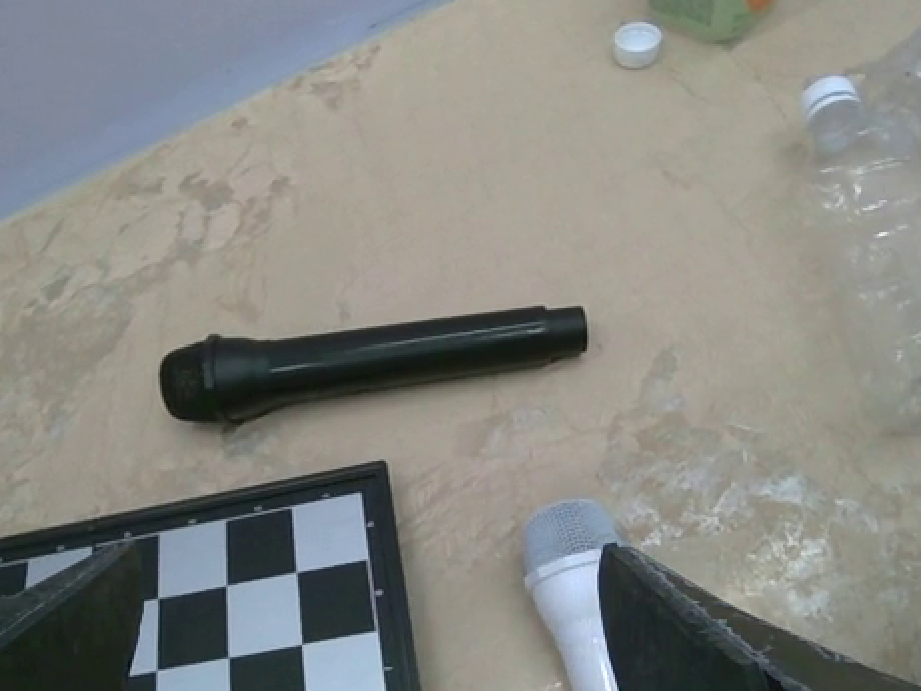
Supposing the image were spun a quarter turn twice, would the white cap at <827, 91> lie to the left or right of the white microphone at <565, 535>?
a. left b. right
a
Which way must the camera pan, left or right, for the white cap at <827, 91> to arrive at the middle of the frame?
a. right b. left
a
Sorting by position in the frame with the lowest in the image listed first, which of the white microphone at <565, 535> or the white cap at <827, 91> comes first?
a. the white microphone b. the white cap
a
